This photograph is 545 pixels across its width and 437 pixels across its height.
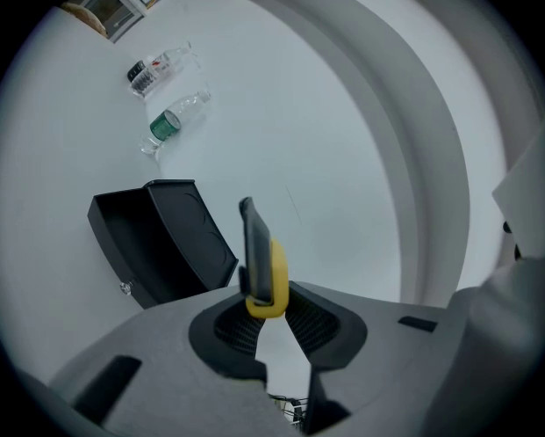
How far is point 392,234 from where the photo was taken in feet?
1.014

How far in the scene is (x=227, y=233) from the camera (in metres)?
0.327

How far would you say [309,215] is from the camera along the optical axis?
1.017 feet

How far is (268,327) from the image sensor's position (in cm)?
39.2

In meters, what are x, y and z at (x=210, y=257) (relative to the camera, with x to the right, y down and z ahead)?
(-0.130, 0.081, 0.256)

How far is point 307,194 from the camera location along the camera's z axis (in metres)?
0.300

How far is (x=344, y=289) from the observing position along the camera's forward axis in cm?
35.1

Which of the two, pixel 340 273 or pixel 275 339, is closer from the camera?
pixel 340 273

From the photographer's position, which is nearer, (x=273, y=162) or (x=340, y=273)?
(x=273, y=162)

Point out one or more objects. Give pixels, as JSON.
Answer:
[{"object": "utility knife", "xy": [259, 252]}, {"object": "black box", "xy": [133, 243]}]

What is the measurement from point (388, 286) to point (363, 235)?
25.3cm

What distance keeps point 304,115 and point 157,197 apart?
348 mm

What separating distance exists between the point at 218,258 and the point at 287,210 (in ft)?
0.633

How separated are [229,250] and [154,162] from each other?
12.92 inches

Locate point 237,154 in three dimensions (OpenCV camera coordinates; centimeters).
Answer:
(-8.2, -15.0, 28.7)

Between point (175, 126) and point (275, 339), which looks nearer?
point (175, 126)

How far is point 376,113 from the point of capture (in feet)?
0.802

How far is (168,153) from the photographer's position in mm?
287
